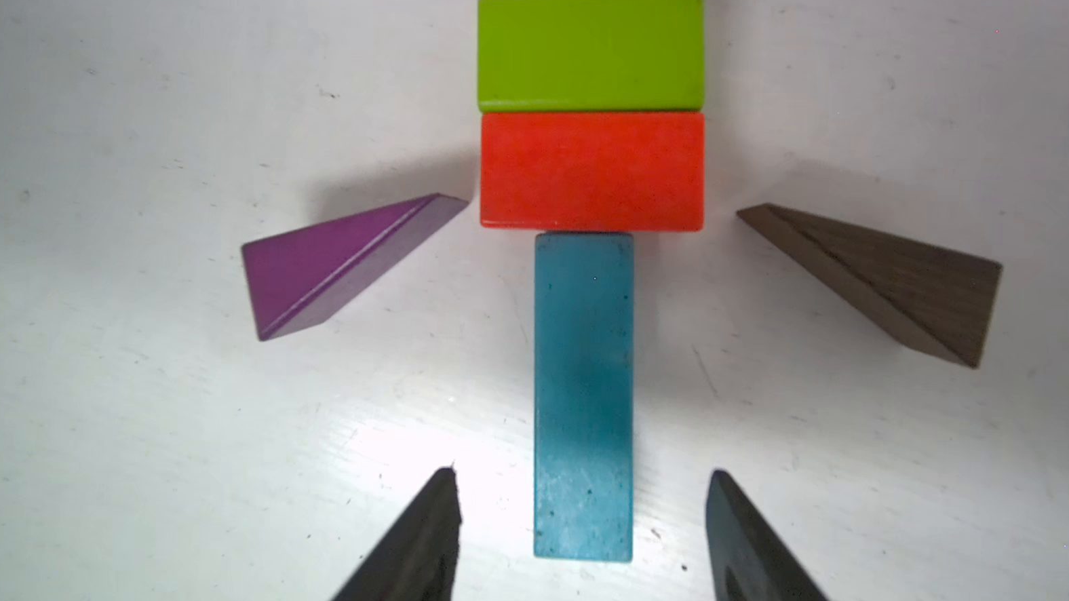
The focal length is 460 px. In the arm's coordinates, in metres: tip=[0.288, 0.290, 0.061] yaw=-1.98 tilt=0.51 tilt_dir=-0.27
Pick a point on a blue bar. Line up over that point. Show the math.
Blue bar: pixel (584, 361)
Spot straight below the gripper: (583, 426)
Offset right in the image ≈ 0.000 m
Offset up in the image ≈ 0.017 m
Image right, in the arm's axes = (cos(yaw), sin(yaw)) = (cos(-1.98), sin(-1.98)) = (-0.398, -0.917)
Image up, in the arm's axes = (-sin(yaw), cos(yaw)) = (0.917, -0.398)
Move = offset right × image right + offset up × image up = 0.000 × (-0.398, -0.917) + 0.017 × (0.917, -0.398) = (0.016, -0.007) m
Goal = tip + move = (0.288, 0.290) + (0.016, -0.007) = (0.304, 0.283) m
Length of the move = √(0.016² + (-0.007)²) = 0.017 m
Already lined up (within 0.02 m)? 0.017 < 0.02, so yes
